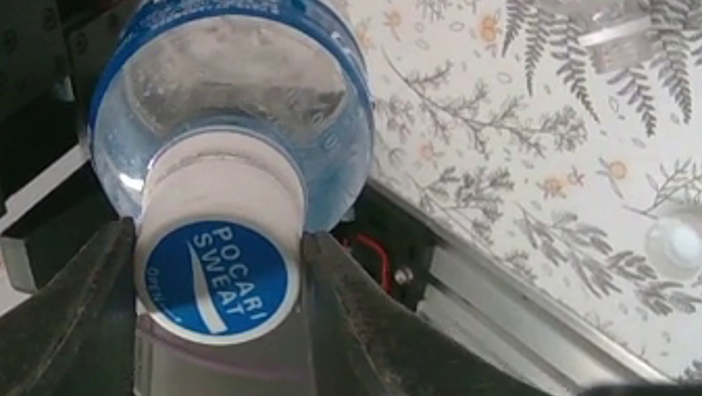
(1) What's the distance between the gripper's fingertips and the fitted cap @ (217, 269) in m? Tell me briefly.
Solution: 0.011 meters.
